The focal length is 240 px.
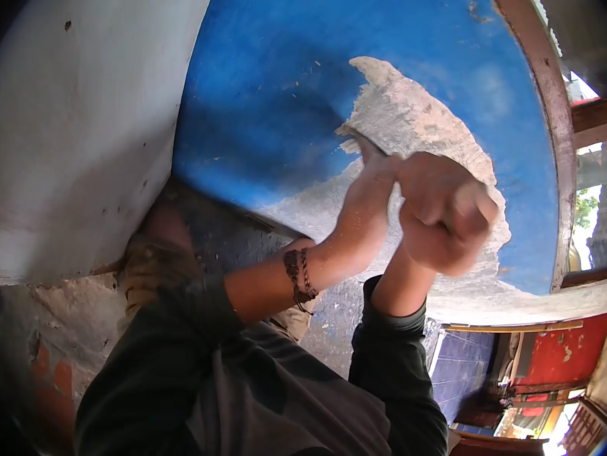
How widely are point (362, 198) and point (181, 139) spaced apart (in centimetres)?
42.7

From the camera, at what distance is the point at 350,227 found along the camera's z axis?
0.197m

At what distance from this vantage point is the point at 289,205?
0.545 meters

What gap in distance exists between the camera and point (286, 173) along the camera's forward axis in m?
0.427

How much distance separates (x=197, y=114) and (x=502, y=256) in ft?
2.343

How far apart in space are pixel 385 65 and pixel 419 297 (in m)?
0.262

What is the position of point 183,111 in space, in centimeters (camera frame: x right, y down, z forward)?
(-22.3, -20.9, 34.7)

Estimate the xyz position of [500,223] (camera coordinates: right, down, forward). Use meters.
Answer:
(0.362, -0.006, 0.318)

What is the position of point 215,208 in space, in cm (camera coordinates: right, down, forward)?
(-28.6, -6.2, 72.1)

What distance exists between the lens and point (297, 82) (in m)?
0.246

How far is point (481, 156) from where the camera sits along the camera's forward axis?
0.231 metres

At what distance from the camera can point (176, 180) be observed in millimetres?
650

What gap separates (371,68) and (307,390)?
1.153 ft

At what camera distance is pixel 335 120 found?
0.282 m

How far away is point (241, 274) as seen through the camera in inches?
8.98

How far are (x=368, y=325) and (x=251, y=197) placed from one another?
0.414 metres

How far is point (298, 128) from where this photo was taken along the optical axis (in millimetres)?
317
